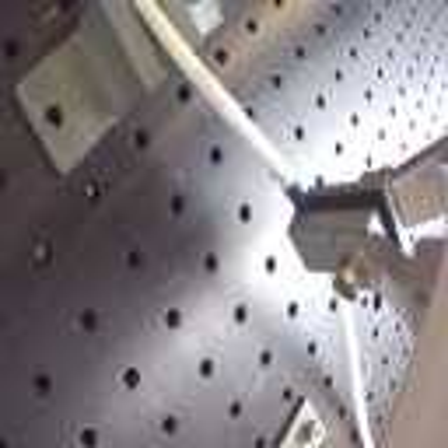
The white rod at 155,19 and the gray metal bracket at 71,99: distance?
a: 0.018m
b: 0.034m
b
